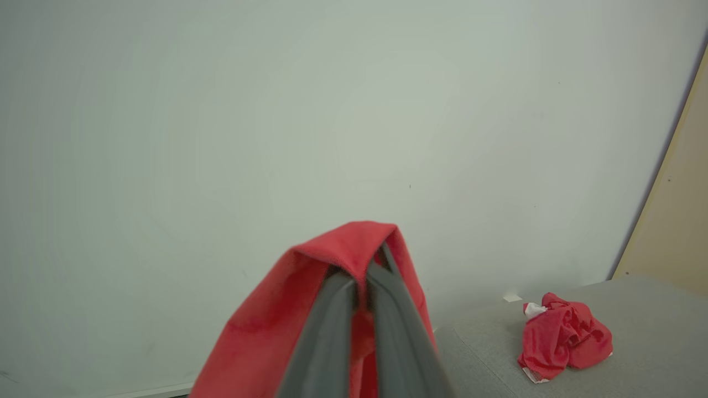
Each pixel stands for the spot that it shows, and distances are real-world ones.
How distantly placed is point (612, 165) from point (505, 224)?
0.574 meters

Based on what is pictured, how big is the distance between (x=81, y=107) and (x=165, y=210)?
0.216 m

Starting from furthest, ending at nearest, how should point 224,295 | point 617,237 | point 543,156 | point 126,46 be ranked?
point 617,237, point 543,156, point 224,295, point 126,46

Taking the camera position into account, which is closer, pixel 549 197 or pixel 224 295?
pixel 224 295

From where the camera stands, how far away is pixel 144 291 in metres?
0.552

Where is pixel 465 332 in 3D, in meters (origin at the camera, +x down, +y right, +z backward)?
(0.283, 0.259, -0.624)

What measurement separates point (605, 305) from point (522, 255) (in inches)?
12.06

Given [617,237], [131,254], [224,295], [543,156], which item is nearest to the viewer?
[131,254]

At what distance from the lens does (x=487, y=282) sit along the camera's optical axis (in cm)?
97.6

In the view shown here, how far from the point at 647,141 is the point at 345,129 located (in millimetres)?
1369

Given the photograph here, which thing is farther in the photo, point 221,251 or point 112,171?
point 221,251

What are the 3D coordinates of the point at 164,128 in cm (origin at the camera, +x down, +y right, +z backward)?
(-15.2, -34.7, -48.4)

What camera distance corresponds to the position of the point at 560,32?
74.0cm

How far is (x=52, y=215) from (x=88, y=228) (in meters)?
0.058

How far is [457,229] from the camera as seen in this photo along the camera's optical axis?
2.734 ft

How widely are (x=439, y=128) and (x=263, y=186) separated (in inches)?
18.28

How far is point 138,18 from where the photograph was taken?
42.4 cm

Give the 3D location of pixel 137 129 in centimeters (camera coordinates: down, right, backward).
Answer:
(-14.8, -38.7, -46.9)

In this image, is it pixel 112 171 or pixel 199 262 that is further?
pixel 199 262

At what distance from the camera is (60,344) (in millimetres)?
516

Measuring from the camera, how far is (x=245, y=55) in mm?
499

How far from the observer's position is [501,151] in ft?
2.622

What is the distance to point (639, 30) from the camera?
2.803ft
